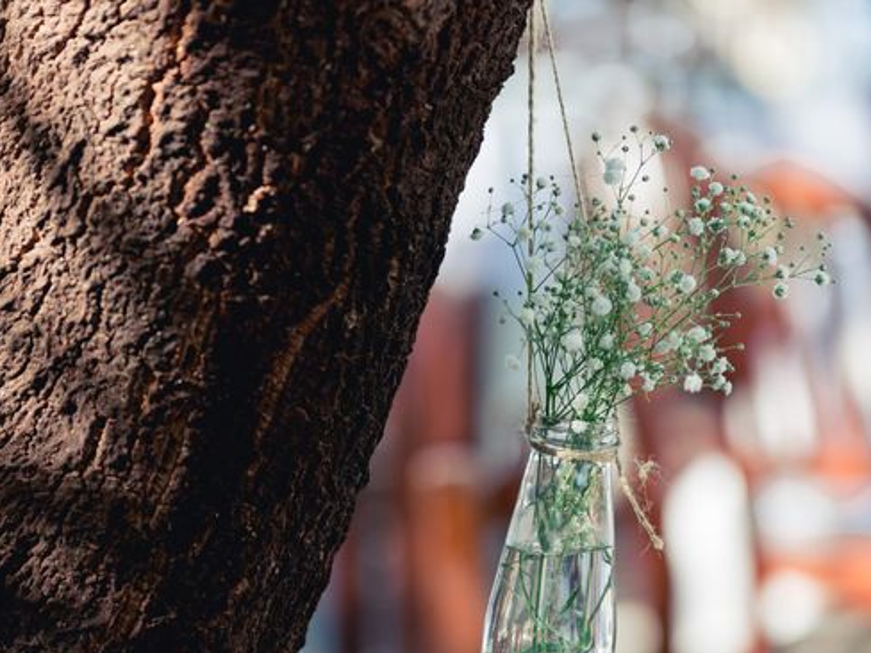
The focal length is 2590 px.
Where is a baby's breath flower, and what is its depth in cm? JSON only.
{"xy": [636, 284], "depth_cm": 111.9}
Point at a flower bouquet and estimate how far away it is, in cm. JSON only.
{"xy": [579, 380], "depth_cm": 116.0}
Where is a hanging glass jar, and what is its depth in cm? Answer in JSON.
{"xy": [554, 587], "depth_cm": 116.2}
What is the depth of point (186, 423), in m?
0.95
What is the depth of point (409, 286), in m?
0.97
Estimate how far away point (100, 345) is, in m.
0.94
